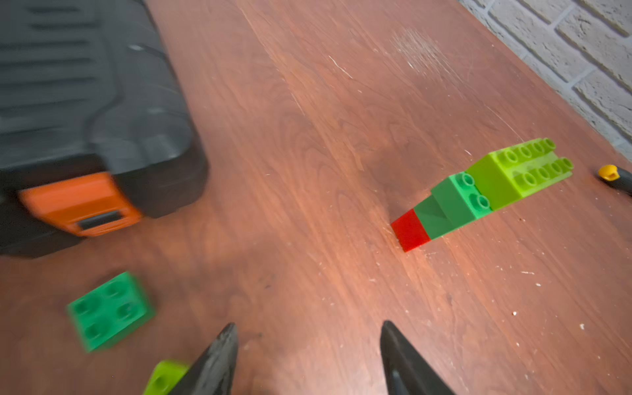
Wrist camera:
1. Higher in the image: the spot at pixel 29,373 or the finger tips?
In the image, the finger tips appear higher than the spot at pixel 29,373.
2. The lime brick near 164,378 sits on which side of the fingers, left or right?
For alignment with the lime brick near 164,378, the direction of travel is left.
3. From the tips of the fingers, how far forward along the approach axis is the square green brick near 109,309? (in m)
The along-axis distance from the fingertips to the square green brick near 109,309 works out to 0.036 m.
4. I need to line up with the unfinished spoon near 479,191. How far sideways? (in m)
Relative to the jaws, the side-to-side position of the unfinished spoon near 479,191 is 0.116 m right.
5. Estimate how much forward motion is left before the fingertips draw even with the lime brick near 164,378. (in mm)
The forward distance from the fingertips along the approach axis to the lime brick near 164,378 is 13 mm.
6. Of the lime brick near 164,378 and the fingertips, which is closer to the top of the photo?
The fingertips are nearer the top of the photo than the lime brick near 164,378.
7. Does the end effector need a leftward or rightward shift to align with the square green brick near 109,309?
To line up with the square green brick near 109,309, the gripper must shift left.
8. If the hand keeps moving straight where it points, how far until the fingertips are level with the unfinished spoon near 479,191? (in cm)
Looking down the gripper's axis, the fingertips are behind the unfinished spoon near 479,191 by 7.7 cm.
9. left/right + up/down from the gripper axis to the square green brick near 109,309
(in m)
To line the gripper up with the square green brick near 109,309 in its own frame, it should move 0.130 m left and 0.033 m down.
